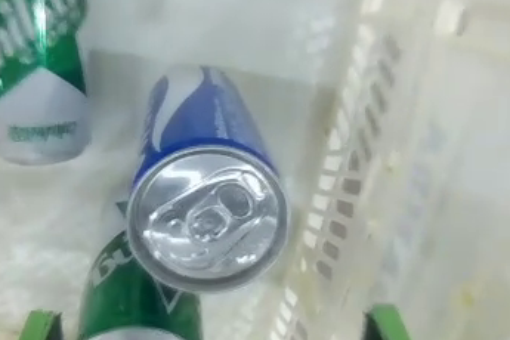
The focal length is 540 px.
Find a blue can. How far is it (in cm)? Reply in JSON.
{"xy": [209, 209], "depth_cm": 16.2}
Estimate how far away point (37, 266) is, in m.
0.322
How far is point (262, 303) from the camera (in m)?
0.326
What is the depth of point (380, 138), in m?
0.215
